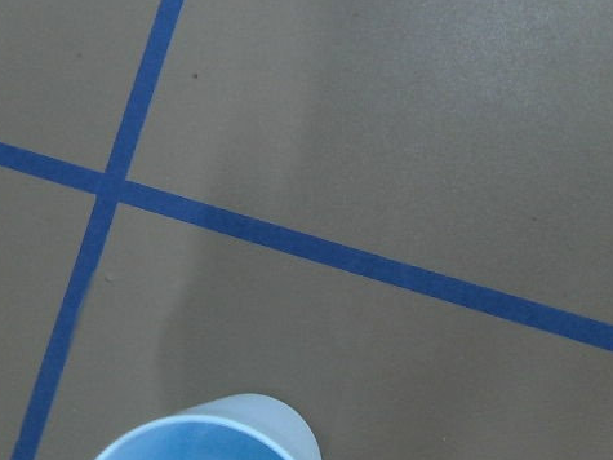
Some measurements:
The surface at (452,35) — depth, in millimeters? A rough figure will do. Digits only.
250
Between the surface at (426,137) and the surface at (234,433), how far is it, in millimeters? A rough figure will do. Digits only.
145
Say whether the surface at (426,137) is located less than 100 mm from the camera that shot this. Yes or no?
No
